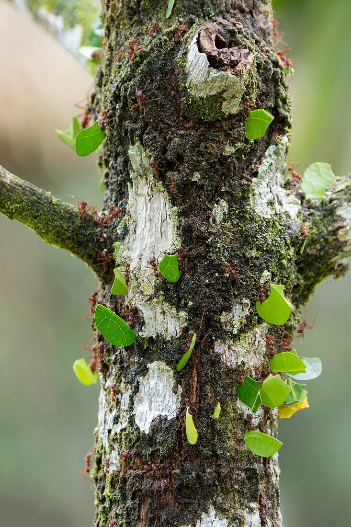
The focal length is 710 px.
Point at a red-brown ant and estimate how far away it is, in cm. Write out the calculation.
Location: (87, 464)
Edge pixels: (85, 480), (91, 448)
Apparent size = √((91 − 85)² + (480 − 448)²) = 33 px
Actual size ≈ 1.2 cm
Depth = focal length × actual size / apparent size = 710 × 1.2 / 33 = 25.8 cm
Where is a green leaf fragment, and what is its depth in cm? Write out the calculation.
Location: (113, 327)
Edge pixels: (95, 310), (131, 343)
Apparent size = √((131 − 95)² + (343 − 310)²) = 49 px
Actual size ≈ 1.6 cm
Depth = focal length × actual size / apparent size = 710 × 1.6 / 49 = 23.2 cm
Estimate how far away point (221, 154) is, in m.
0.230
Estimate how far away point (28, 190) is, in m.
0.244
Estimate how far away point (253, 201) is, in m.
0.236
